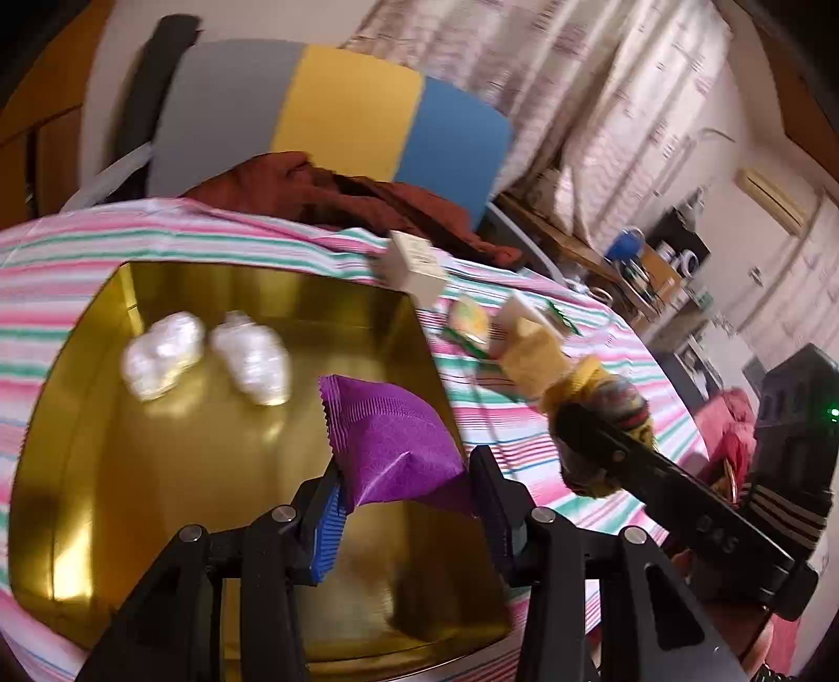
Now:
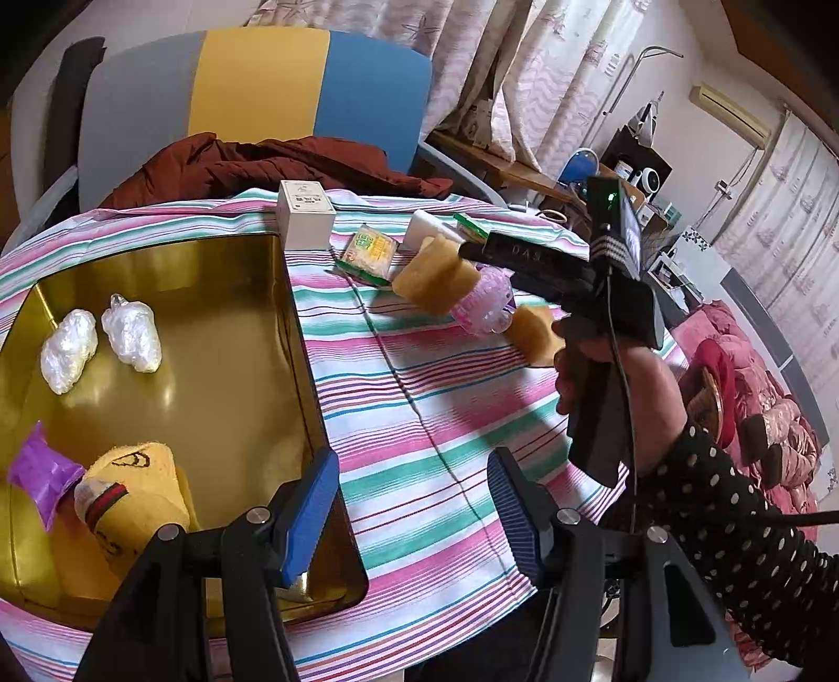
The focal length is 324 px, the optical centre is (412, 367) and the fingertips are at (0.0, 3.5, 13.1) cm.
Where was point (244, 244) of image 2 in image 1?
[373, 295]
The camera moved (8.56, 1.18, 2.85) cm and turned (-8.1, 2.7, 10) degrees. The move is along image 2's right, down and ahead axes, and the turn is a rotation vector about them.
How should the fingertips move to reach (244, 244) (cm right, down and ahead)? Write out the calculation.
Match in image 1: (373, 295)
Lens distortion: too large to triangulate
Depth by eye: about 23.9 cm
Right of the camera: about -14.6 cm
Down from the camera: about -10.7 cm
Offset = (right, down, depth) - fingertips = (-14.6, -10.7, 23.9) - (0.0, 3.5, 13.1) = (-14.6, -14.2, 10.8) cm
Between the fingers? no
